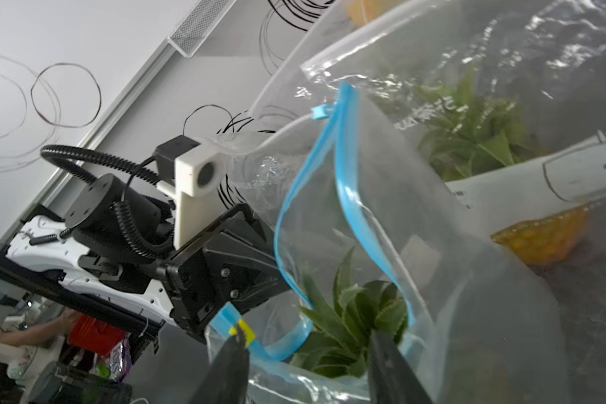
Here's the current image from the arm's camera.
which direction should the robot hand go, and how much, to face the bag at (537, 72) straight on
No need to be exact.
Approximately 15 cm to the right and 4 cm up.

How far in the gripper's pointing direction does the bag at (537, 72) lie beyond the fingertips? No need to be exact.
About 16 cm along the axis.

